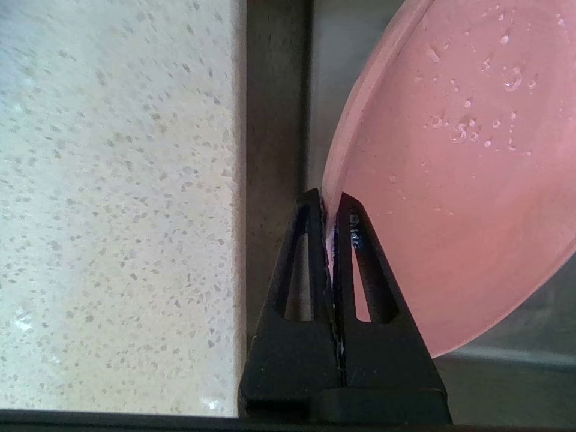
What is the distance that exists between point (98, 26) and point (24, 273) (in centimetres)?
14.0

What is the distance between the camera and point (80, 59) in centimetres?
18.7

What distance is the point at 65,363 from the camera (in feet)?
0.741

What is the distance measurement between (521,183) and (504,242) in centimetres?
3.4

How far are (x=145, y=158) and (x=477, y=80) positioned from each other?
15.8 centimetres

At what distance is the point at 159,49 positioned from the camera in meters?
0.181

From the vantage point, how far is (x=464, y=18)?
0.504ft

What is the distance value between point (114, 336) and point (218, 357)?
0.198 ft

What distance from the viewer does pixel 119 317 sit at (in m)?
0.212

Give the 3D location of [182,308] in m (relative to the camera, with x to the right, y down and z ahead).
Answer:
(-0.056, 0.049, 0.206)

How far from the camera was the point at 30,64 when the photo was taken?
192 millimetres

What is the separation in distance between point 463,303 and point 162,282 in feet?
0.534

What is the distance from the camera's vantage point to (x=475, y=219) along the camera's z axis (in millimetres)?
209

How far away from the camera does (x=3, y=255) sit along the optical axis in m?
0.217

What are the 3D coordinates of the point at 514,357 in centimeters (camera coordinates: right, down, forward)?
(23.5, 14.8, 40.2)

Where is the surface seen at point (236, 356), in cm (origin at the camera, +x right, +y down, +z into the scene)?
(-2.8, 7.6, 20.8)

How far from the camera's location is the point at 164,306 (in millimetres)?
207

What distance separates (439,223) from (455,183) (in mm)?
21
